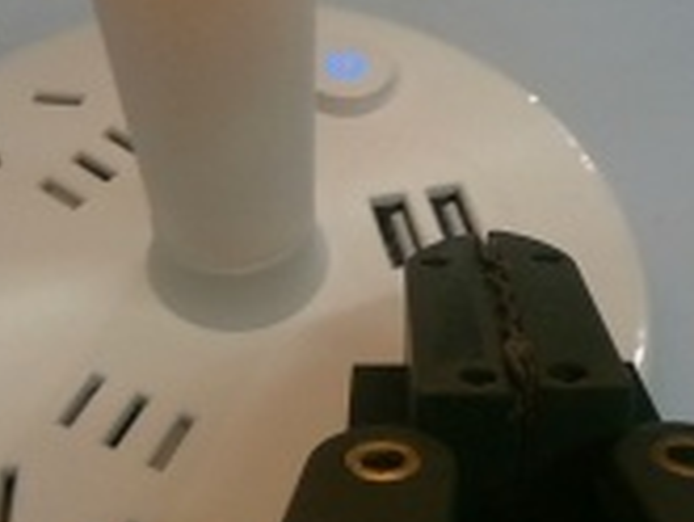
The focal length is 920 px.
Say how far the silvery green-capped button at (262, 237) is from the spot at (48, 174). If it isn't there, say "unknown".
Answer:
unknown
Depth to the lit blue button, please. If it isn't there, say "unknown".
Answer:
148 mm.
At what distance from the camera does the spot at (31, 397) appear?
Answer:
115 mm.
